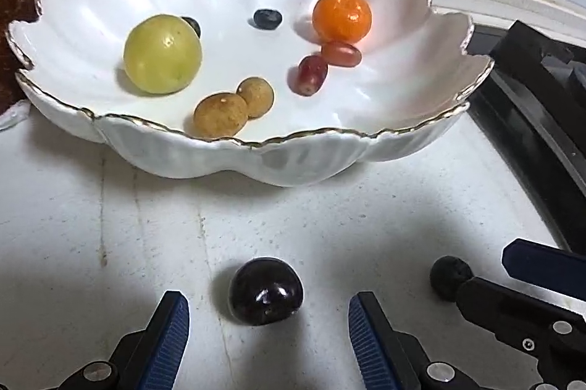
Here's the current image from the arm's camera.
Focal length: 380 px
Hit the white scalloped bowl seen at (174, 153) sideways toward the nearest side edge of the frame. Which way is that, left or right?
left
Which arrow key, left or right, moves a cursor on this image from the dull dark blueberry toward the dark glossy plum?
left
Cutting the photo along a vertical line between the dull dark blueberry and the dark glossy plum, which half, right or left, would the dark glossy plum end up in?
left
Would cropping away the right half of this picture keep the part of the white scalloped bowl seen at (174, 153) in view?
yes
